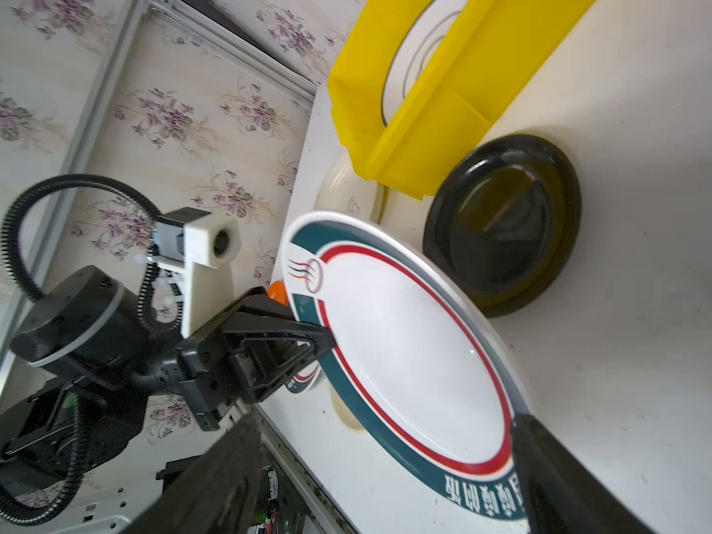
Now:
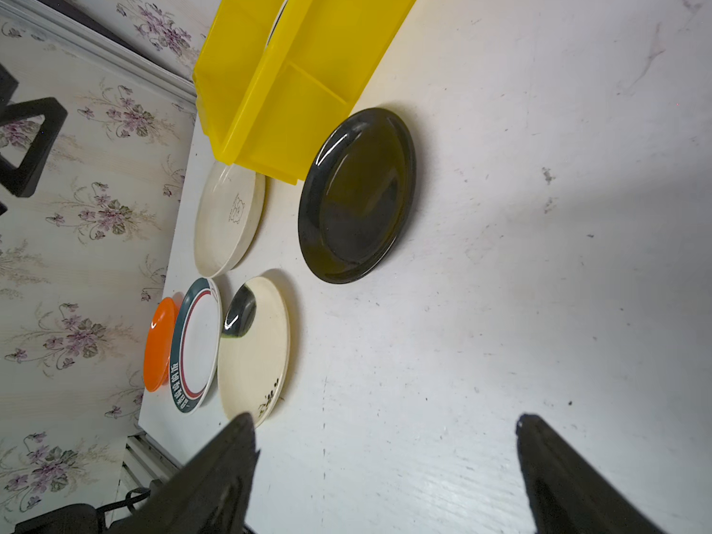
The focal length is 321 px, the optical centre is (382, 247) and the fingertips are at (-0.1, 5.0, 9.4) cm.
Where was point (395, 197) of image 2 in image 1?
[543, 232]
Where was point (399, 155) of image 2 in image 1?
[556, 189]
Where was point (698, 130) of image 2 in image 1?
out of view
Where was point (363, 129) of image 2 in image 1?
[512, 157]
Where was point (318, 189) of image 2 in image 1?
[449, 209]
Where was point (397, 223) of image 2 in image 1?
[551, 266]
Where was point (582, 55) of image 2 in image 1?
out of view
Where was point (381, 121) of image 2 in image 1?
[535, 150]
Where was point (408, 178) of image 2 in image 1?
[568, 217]
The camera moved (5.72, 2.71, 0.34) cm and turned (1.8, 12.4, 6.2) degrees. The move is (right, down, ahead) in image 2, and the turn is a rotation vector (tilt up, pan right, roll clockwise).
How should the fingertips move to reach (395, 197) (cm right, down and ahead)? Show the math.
Same point in image 1: (543, 232)
Lens distortion: small
With the camera's turn undone = (543, 232) rotated by (-1.8, -12.4, -6.2) degrees = (462, 231)
Shift in x = 462 - 395 = 67 px
Pixels from centre = 462 - 382 = 80 px
Depth = (focal length · move right - pixels from centre · move ahead) / shift = (321 · 5.72 - 80 · 0.34) / 67 = (1836.12 - 27.2) / 67 = 1808.92 / 67 = 27.0 cm
Right of the camera ≈ 1.0 cm
Down from the camera ≈ -4.0 cm
From the fingertips = (right, down, depth) - fingertips = (1.0, -4.0, 27.0) - (-0.1, 5.0, 9.4) = (1.1, -9.0, 17.6) cm
Between the fingers? no
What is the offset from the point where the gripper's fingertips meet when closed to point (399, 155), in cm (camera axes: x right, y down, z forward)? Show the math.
Same point in image 1: (556, 189)
Lens distortion: small
With the camera's turn undone = (556, 189) rotated by (-1.8, -12.4, -6.2) degrees = (468, 191)
Shift in x = 468 - 399 = 69 px
Pixels from centre = 468 - 382 = 86 px
Depth = (focal length · move right - pixels from centre · move ahead) / shift = (321 · 5.72 - 86 · 0.34) / 69 = (1836.12 - 29.24) / 69 = 1806.88 / 69 = 26.2 cm
Right of the camera ≈ 1.3 cm
Down from the camera ≈ -7.1 cm
From the fingertips = (right, down, depth) - fingertips = (1.3, -7.1, 26.2) - (-0.1, 5.0, 9.4) = (1.4, -12.1, 16.8) cm
Between the fingers? no
